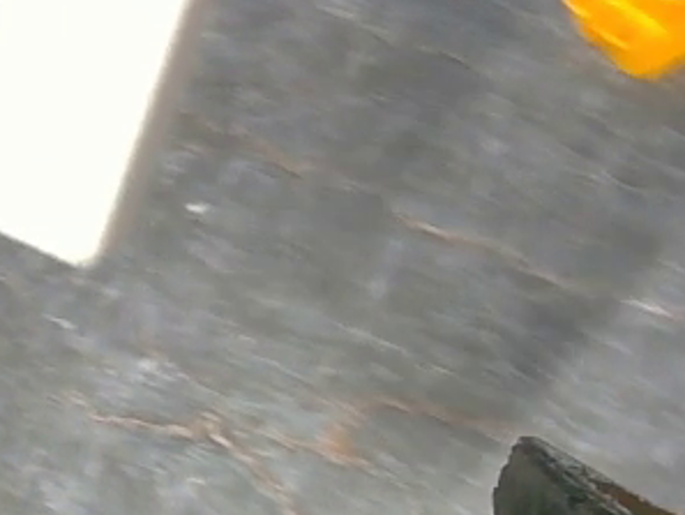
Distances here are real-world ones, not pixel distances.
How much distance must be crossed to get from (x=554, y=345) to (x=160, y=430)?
0.129 meters

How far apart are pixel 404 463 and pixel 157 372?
3.78 inches

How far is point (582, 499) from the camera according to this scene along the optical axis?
118mm

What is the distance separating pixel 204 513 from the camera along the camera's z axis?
0.305 metres

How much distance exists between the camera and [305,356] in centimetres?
31.2

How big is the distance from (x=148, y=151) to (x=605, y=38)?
16.1 cm

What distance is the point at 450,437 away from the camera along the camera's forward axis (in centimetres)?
28.3

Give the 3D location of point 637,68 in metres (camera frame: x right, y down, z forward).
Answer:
(0.083, -0.053, 0.301)

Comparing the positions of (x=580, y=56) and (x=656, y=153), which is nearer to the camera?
(x=656, y=153)

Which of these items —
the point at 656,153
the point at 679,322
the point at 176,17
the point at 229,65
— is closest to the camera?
the point at 176,17

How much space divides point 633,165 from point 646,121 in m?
0.014

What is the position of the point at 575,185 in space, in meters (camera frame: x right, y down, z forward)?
(0.066, -0.020, 0.299)

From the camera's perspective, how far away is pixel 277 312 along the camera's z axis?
0.324 m

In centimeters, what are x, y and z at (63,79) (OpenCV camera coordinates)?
(-5.2, -3.3, 18.3)

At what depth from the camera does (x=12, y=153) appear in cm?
18.6

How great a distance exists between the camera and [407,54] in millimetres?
344

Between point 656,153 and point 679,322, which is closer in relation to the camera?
point 679,322

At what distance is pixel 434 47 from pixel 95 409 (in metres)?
0.167

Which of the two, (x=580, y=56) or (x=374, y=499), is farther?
(x=580, y=56)

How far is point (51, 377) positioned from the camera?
35.2 centimetres

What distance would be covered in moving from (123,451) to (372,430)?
0.089 meters

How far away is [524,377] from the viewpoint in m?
0.282

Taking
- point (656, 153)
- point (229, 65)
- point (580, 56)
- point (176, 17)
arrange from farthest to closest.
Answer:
1. point (229, 65)
2. point (580, 56)
3. point (656, 153)
4. point (176, 17)
